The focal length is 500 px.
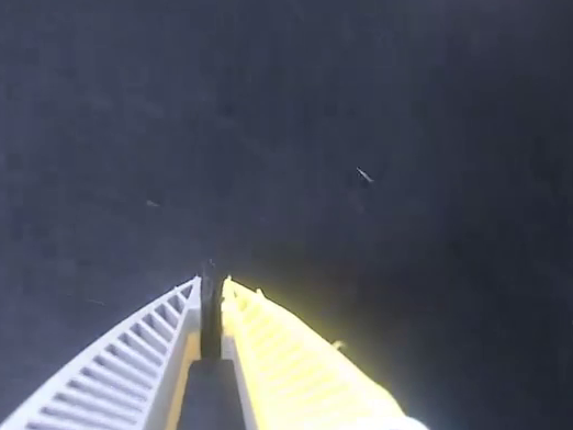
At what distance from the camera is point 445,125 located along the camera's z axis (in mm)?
161

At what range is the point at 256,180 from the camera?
15.8 centimetres

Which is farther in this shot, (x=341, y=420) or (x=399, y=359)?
(x=399, y=359)

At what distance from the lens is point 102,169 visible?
158 mm

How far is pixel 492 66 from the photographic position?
0.164 meters

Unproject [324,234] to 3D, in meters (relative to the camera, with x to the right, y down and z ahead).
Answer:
(0.012, 0.006, 0.156)

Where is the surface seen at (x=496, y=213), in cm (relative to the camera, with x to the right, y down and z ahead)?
(6.4, -0.1, 15.7)

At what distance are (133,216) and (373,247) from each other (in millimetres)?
76

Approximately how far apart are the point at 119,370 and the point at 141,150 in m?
0.087

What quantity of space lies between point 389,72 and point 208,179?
6.9 cm

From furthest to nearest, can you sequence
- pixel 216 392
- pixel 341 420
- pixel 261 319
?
pixel 216 392
pixel 261 319
pixel 341 420

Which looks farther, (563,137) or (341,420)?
(563,137)

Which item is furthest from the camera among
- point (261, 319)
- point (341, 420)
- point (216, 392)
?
point (216, 392)

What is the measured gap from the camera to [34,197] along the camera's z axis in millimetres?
156

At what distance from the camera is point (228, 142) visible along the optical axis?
0.160 m

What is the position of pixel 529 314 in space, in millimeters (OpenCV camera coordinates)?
(72, 29, 154)

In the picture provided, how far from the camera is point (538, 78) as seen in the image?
163 millimetres

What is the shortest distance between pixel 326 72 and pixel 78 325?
11.2 centimetres

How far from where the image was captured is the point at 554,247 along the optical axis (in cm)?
15.6

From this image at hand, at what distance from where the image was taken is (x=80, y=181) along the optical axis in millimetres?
157

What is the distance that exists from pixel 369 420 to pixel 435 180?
3.79 inches

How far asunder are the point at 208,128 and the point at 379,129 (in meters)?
0.055

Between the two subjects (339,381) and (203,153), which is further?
(203,153)
